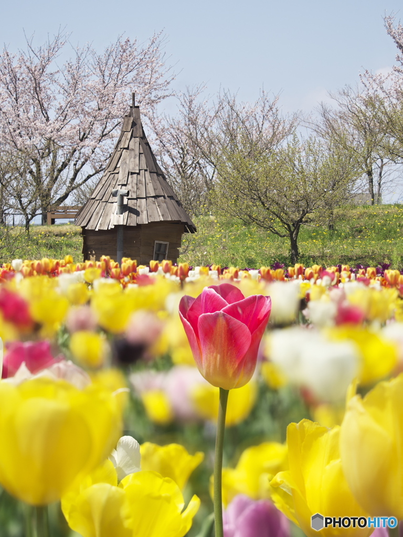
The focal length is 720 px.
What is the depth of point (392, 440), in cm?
41.6
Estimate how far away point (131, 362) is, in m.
0.492
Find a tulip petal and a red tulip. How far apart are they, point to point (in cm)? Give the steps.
Tulip petal: at (222, 348), depth ≈ 44.3 cm
Red tulip: at (225, 333), depth ≈ 44.5 cm
Gap in the image plane ≈ 1.0 cm
Depth gap = 44.5 - 44.3 = 0.2 cm
Distance = sqrt(gap in the image plane^2 + depth gap^2) = sqrt(1.0^2 + 0.2^2) = 1.0 cm
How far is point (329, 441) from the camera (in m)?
0.426
